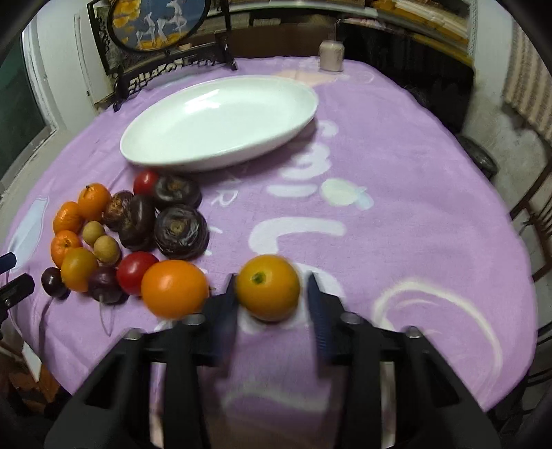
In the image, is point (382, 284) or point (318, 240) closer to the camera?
point (382, 284)

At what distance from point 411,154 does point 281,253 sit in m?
0.191

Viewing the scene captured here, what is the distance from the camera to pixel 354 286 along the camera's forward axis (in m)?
0.120

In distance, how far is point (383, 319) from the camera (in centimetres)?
10.3

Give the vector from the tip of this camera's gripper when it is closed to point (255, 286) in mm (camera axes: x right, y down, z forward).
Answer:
(-9, -8, -33)

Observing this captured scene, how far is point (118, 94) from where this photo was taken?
16.53 inches

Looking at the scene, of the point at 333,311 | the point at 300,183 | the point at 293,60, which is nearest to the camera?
the point at 333,311

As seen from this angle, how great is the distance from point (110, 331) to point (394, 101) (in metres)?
0.485

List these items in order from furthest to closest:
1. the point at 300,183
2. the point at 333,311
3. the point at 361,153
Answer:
the point at 361,153 > the point at 300,183 > the point at 333,311

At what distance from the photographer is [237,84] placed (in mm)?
299

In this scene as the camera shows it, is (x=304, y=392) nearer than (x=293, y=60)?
Yes

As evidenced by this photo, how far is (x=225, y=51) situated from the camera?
46.2 centimetres

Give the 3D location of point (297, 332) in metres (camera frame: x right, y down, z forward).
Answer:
(0.013, 0.059, 0.106)

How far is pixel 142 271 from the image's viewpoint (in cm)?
11.2

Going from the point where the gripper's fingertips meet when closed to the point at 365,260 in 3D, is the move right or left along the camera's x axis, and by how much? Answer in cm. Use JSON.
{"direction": "right", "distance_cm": 6.0}

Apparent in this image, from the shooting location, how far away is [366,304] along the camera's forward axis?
0.111 m

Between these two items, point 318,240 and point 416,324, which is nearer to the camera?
point 416,324

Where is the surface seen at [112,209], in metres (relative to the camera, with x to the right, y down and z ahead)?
(-0.145, -0.015, 0.151)

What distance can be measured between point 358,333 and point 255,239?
9.8cm

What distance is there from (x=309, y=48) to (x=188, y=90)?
102.4cm

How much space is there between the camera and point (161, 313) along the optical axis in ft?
0.324

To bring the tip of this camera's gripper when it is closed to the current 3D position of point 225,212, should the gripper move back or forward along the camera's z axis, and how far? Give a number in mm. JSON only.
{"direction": "forward", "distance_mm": 34}

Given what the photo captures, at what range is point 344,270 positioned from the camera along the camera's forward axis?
12.8 centimetres

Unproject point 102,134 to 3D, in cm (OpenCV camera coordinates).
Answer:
(-35.9, -19.2, 30.7)

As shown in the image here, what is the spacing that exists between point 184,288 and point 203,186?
0.349 ft

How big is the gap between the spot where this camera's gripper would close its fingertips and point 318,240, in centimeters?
4.2

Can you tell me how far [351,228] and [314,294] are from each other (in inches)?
2.72
